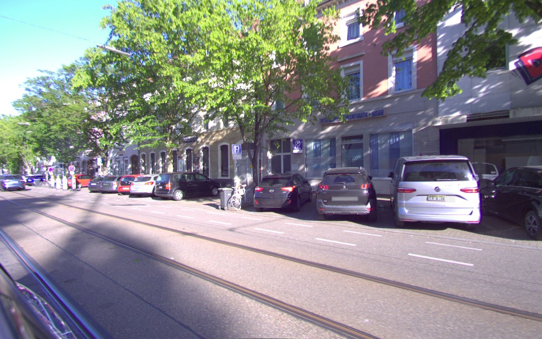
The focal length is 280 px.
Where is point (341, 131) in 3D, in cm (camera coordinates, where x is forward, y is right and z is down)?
(1562, 413, -198)

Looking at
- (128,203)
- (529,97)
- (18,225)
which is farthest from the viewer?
(128,203)

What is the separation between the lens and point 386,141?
1425 centimetres

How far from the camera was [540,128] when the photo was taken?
10355 mm

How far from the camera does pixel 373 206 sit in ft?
26.4

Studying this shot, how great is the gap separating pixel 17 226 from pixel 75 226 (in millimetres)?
1753

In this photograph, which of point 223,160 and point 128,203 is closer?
point 128,203

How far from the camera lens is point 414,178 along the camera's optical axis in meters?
6.95

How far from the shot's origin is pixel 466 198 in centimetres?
655

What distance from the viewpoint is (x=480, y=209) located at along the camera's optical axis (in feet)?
21.3

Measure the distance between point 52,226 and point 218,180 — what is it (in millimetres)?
14996

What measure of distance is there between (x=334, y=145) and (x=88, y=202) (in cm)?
1400

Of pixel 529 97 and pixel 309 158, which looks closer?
pixel 529 97

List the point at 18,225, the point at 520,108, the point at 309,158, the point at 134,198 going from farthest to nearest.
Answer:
the point at 134,198 → the point at 309,158 → the point at 520,108 → the point at 18,225

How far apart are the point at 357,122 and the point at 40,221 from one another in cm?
1408

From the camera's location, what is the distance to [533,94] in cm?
1049

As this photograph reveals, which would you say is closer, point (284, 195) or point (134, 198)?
point (284, 195)

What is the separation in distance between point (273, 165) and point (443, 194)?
1379 cm

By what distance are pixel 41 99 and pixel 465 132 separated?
27863 millimetres

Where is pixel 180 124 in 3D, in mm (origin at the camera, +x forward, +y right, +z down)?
(21412, -6536, -3267)

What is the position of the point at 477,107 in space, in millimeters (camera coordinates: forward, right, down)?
(11590, 8683, -2426)

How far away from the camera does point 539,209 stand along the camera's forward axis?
6136 millimetres

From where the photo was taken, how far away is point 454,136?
39.8ft
